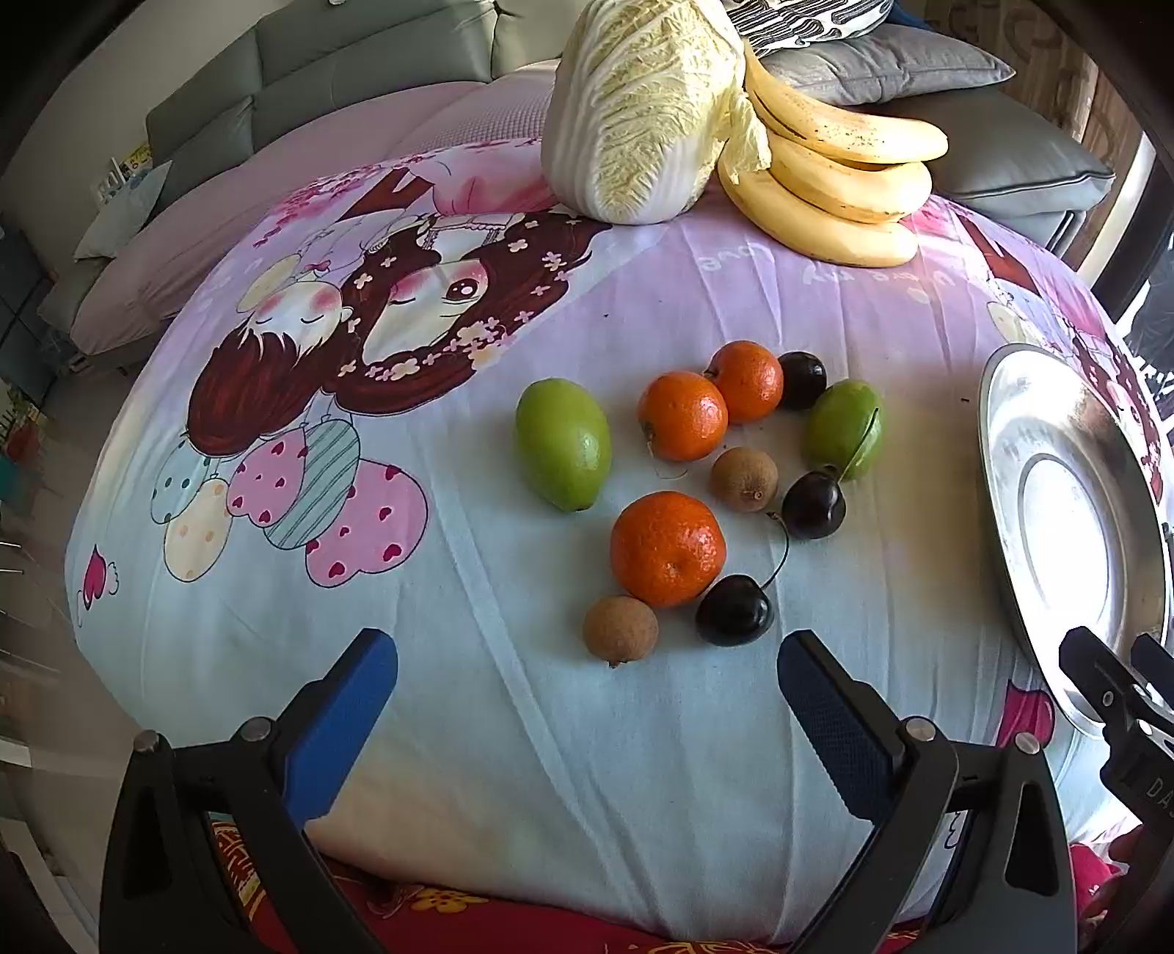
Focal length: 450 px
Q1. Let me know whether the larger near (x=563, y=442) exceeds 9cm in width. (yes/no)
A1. No

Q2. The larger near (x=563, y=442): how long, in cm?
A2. 5.3cm

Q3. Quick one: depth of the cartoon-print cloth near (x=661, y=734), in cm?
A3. 14.4cm

